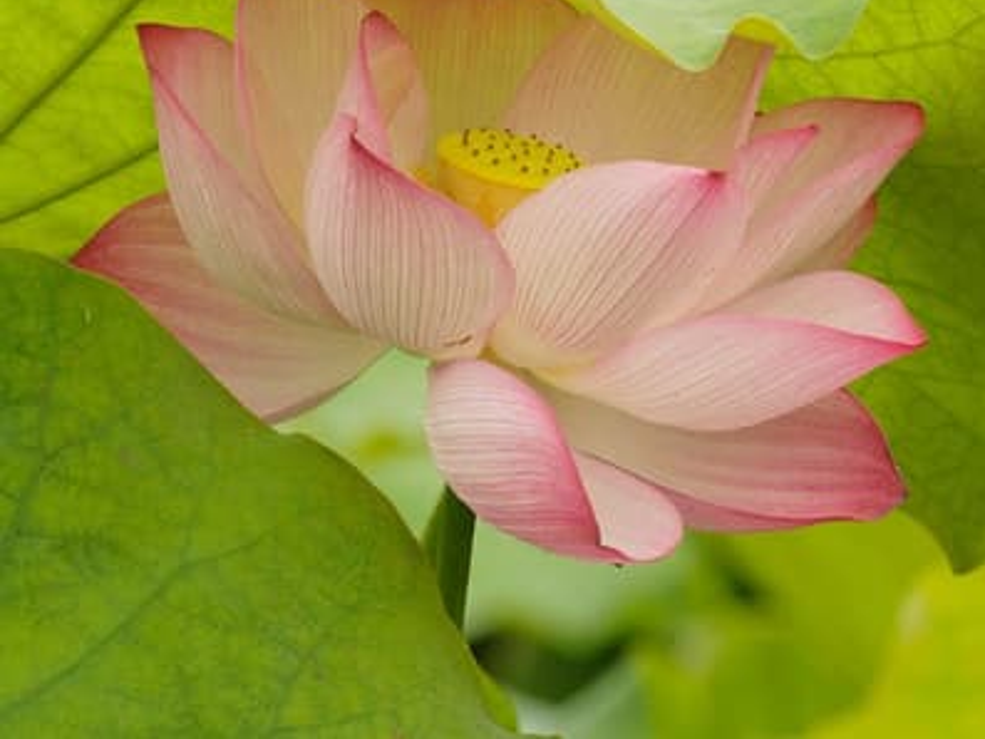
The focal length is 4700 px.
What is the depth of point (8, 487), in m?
1.045
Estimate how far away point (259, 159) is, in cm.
103.9
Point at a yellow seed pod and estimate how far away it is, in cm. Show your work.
Pixel: (497, 169)
Endpoints: (437, 177), (581, 162)
Apparent size = sqrt((581 - 437)**2 + (177 - 162)**2) = 145 px
Actual size ~ 3.3 cm
Depth = focal length * actual size / apparent size = 4700 * 3.3 / 145 = 107.0 cm
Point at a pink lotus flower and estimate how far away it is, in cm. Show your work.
Pixel: (524, 249)
Endpoints: (152, 92), (889, 457)
Apparent size = sqrt((889 - 152)**2 + (457 - 92)**2) = 822 px
Actual size ~ 18.3 cm
Depth = focal length * actual size / apparent size = 4700 * 18.3 / 822 = 104.6 cm
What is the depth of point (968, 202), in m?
1.099
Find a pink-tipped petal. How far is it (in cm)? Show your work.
Pixel: (753, 358)
Endpoints: (559, 388), (911, 323)
Apparent size = sqrt((911 - 559)**2 + (388 - 323)**2) = 358 px
Actual size ~ 7.8 cm
Depth = focal length * actual size / apparent size = 4700 * 7.8 / 358 = 102.4 cm
